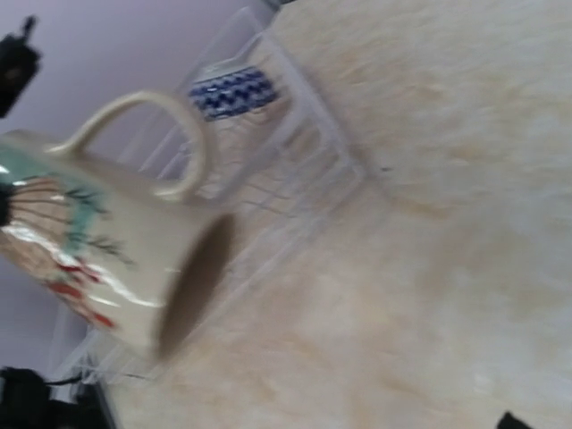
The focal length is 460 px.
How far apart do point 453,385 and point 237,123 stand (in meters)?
0.524

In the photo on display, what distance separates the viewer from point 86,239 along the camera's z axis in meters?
0.204

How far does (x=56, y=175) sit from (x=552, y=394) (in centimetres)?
28.2

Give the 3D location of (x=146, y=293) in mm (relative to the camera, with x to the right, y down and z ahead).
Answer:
(-60, 35, 194)

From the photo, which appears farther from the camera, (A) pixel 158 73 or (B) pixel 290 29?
(A) pixel 158 73

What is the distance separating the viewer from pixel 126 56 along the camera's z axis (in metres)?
0.728

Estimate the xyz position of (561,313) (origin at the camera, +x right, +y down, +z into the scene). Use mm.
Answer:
(156, 55, 227)

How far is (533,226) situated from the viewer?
0.864 feet

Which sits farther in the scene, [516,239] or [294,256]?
[294,256]

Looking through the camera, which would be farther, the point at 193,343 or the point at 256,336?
the point at 193,343

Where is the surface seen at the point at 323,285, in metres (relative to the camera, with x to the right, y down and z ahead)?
(0.035, 0.060, 0.383)

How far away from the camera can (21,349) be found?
715mm

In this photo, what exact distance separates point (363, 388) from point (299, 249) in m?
0.158

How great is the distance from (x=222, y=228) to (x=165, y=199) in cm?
4.0

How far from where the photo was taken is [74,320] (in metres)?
0.754

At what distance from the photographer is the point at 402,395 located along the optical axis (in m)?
0.278

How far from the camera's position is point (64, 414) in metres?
0.541

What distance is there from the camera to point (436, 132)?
1.195ft

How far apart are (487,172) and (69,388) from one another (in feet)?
2.244

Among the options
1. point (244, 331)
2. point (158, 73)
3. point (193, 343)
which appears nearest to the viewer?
point (244, 331)

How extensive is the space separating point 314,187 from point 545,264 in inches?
9.86

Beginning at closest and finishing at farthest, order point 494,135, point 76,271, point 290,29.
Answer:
point 76,271
point 494,135
point 290,29

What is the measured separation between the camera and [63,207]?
0.210 meters
